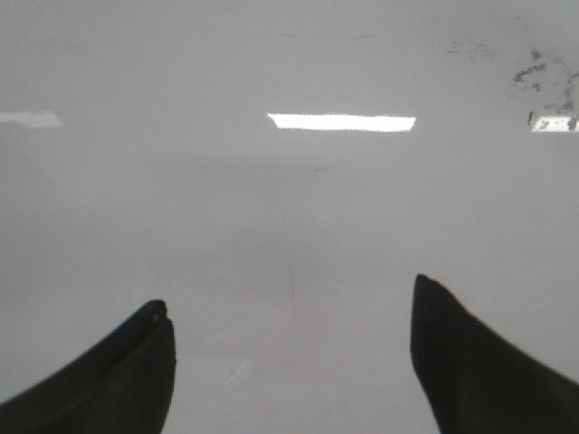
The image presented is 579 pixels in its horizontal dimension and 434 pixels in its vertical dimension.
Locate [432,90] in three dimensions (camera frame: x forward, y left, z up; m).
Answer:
(0.333, -0.109, 0.086)

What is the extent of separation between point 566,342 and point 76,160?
0.399m

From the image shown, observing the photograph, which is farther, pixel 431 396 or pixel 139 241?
pixel 139 241

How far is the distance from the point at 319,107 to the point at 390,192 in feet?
0.276

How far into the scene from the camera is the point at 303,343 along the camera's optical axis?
0.347m

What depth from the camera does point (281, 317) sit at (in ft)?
1.140

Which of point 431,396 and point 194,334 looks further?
point 194,334

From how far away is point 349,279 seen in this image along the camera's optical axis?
1.131 feet

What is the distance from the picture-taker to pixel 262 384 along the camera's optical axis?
35.1 centimetres

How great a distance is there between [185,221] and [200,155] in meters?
0.053

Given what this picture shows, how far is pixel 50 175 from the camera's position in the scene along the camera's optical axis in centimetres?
35.3

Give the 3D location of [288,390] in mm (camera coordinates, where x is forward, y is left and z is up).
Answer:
(350, -1, -143)

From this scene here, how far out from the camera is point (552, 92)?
1.079 ft

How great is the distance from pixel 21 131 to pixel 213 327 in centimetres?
21.6

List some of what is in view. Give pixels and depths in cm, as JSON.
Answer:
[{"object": "board", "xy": [289, 208], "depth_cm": 34.4}]

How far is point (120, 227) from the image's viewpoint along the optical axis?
0.351 m

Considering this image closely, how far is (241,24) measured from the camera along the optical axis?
0.338 m
